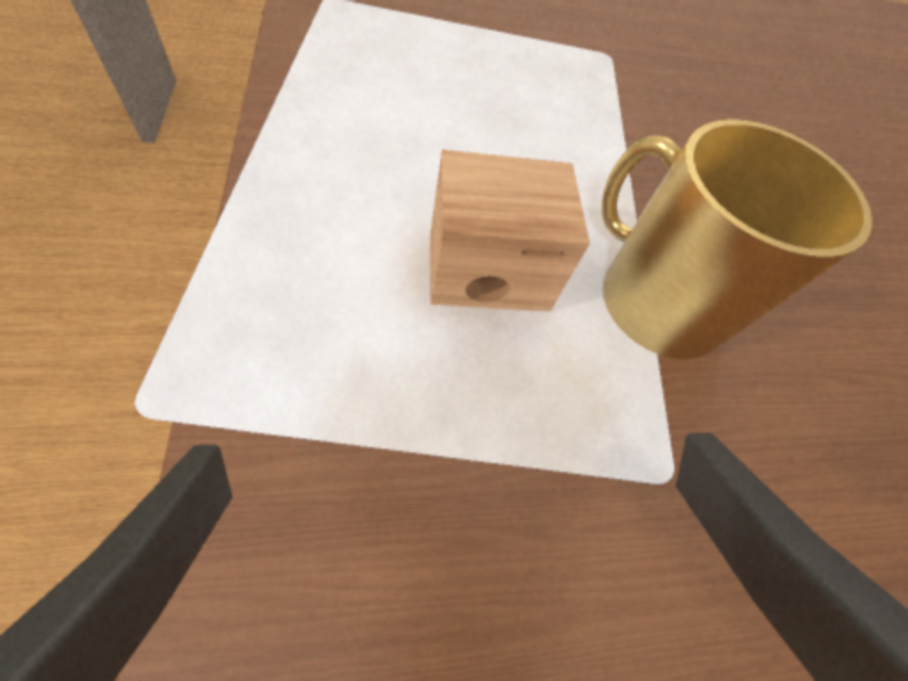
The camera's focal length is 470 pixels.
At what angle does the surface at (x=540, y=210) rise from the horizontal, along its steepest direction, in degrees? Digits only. 0
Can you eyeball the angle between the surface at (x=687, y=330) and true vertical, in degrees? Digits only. 2
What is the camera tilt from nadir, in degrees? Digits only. 31
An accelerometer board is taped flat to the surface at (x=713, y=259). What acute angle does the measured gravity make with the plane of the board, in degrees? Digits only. 1
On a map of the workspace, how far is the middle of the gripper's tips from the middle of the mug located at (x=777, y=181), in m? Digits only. 0.219
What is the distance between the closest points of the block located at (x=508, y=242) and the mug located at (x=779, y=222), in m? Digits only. 0.028
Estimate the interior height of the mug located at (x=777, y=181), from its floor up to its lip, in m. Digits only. 0.098
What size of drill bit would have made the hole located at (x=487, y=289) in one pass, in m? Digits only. 0.026
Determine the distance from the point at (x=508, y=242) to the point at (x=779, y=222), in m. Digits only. 0.162
